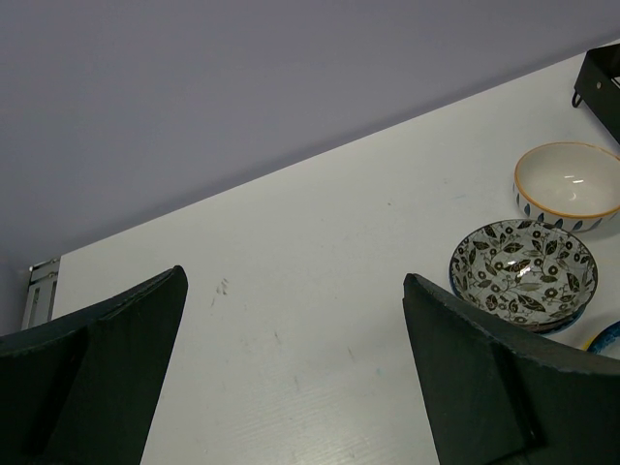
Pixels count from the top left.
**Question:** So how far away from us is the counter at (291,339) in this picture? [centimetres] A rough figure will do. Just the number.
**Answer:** 43

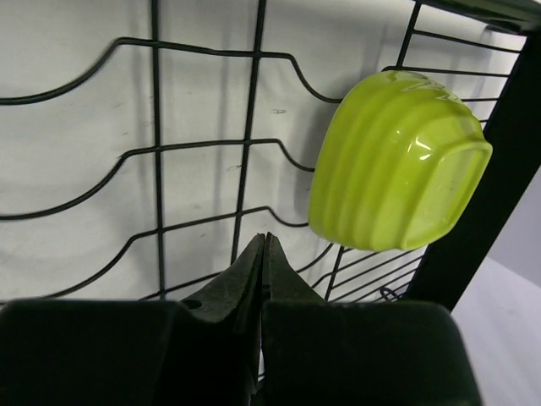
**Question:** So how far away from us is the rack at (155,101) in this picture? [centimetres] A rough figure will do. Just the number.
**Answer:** 13

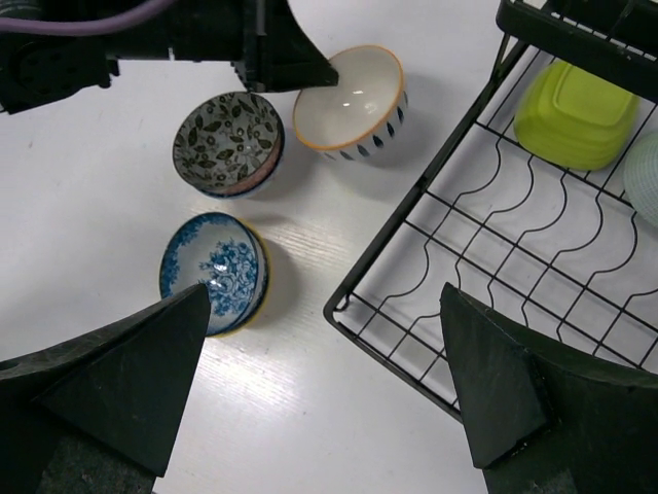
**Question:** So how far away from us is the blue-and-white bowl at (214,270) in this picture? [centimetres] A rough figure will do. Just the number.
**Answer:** 43

